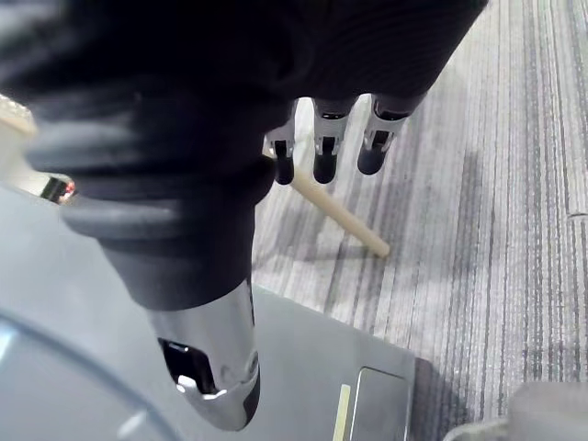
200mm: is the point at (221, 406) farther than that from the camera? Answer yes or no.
no

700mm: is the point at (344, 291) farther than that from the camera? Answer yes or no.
no

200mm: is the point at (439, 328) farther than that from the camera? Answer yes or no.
yes

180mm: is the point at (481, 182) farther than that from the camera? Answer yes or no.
yes

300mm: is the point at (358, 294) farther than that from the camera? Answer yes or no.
yes

